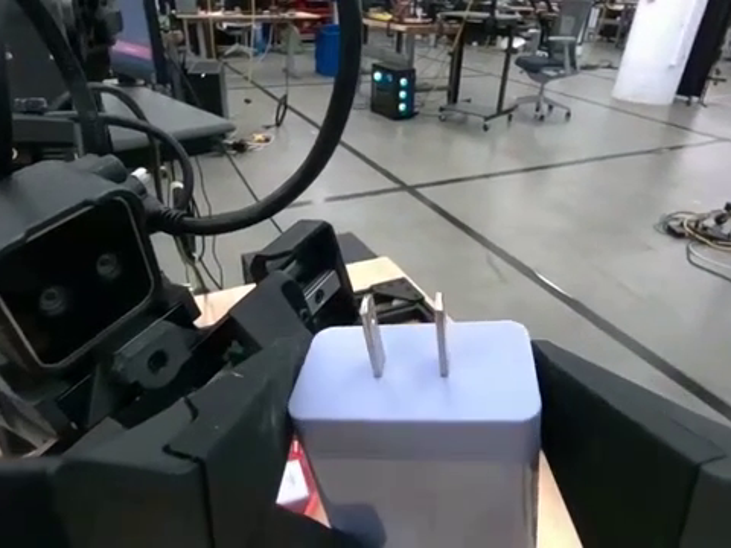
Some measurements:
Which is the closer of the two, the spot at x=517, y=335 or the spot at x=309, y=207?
The spot at x=517, y=335.

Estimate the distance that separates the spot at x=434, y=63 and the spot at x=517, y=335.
6.17 metres.

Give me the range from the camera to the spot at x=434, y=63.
5.72 metres.

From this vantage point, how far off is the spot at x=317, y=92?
5.69 metres.

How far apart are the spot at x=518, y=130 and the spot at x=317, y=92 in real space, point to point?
2.35 metres.

